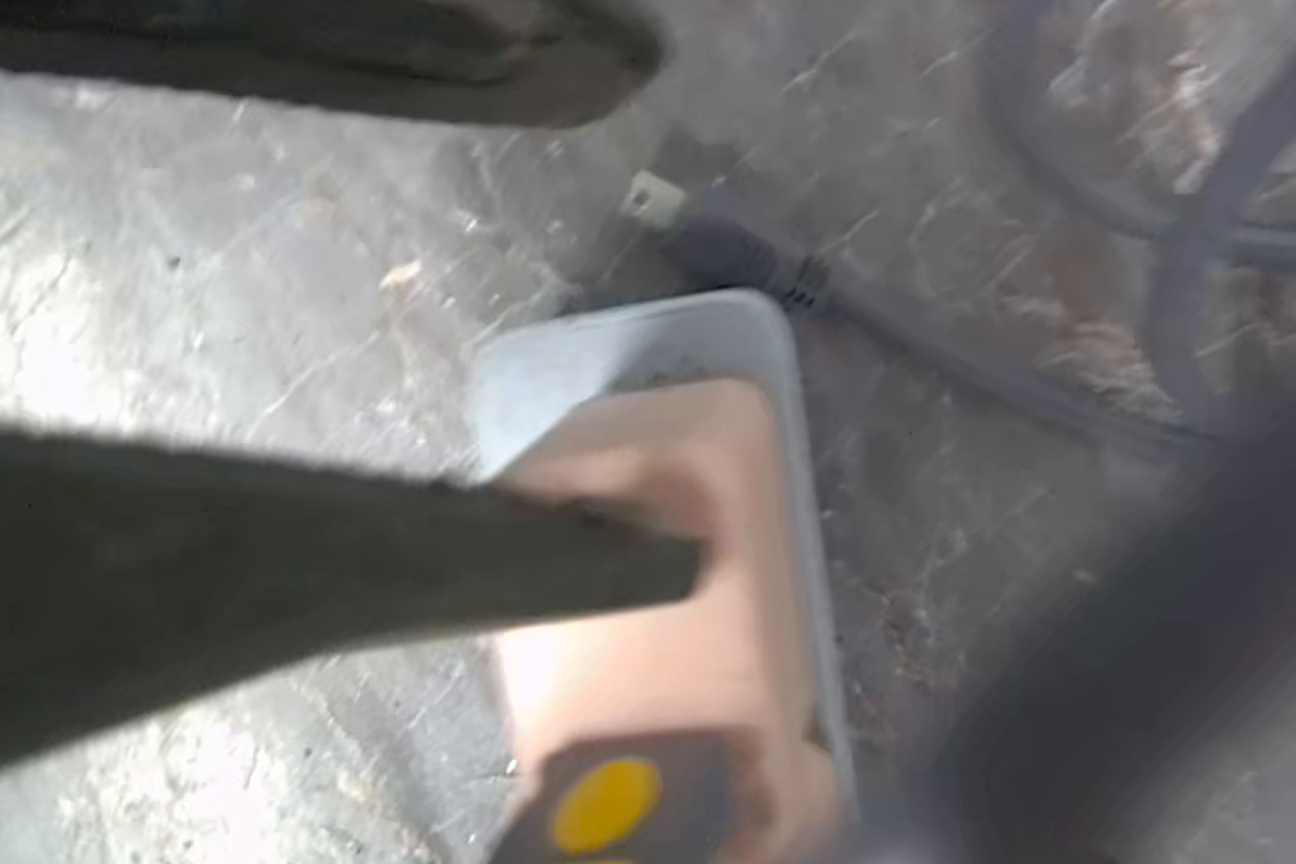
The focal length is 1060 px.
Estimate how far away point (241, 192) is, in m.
0.16
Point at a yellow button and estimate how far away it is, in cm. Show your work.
Location: (615, 795)
Endpoints: (561, 850), (649, 762)
Span in the image = √((649 − 561)² + (850 − 762)²) = 124 px
Real span ≈ 1.1 cm
Depth = focal length × real span / span in the image = 1060 × 1.1 / 124 = 9.4 cm
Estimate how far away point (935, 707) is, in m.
0.18
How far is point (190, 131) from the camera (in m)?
0.16
